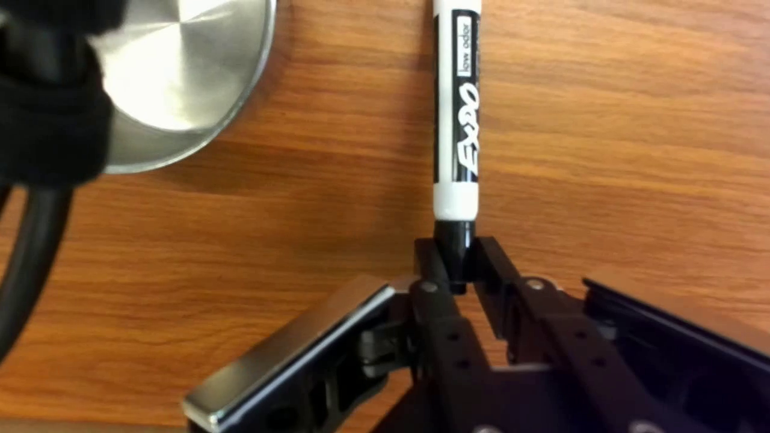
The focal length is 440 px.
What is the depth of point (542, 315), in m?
0.106
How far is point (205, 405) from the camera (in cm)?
8.3
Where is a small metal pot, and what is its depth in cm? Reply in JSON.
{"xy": [188, 52], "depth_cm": 18.5}
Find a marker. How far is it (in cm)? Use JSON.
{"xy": [455, 166], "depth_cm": 16.5}
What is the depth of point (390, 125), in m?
0.204
